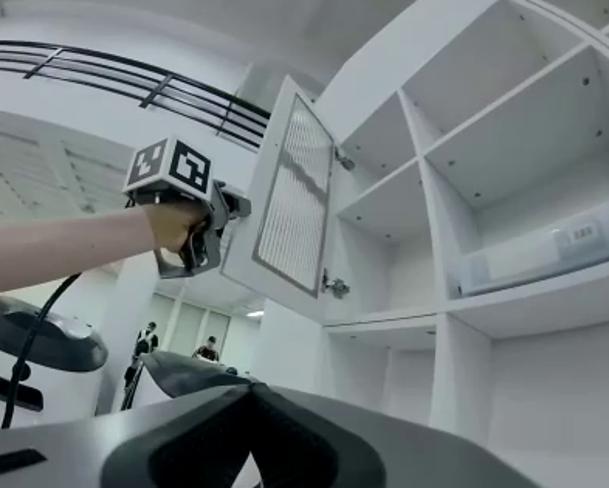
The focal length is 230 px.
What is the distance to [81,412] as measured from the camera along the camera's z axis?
1.345 feet

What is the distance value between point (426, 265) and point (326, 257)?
0.29 meters

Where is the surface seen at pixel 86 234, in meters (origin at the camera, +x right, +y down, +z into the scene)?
(-0.215, -0.016, 0.172)

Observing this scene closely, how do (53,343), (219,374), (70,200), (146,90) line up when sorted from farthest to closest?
(70,200) → (146,90) → (219,374) → (53,343)

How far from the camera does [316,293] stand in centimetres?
52.3

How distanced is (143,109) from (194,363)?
2.10 metres

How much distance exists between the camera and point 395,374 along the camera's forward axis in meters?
0.55

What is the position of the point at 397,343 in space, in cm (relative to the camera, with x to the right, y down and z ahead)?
(21.0, 21.0, 48.7)

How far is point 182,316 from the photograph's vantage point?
405.0cm

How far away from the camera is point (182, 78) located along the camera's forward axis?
2.12 metres

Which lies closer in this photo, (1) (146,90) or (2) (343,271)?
(2) (343,271)

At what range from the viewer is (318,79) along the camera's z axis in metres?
3.28

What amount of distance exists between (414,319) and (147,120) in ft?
7.37

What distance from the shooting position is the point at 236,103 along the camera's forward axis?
2.40 metres

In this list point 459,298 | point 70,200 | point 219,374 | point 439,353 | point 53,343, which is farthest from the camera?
point 70,200

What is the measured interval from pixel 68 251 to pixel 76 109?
231.8cm

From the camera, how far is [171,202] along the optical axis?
0.25m

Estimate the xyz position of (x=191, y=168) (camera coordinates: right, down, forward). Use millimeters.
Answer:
(-123, -88, 239)

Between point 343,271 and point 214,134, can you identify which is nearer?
point 343,271

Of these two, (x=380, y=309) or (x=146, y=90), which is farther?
(x=146, y=90)

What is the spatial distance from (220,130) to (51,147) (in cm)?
172.9

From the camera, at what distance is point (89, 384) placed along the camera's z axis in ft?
1.51

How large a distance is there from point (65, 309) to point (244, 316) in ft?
12.56
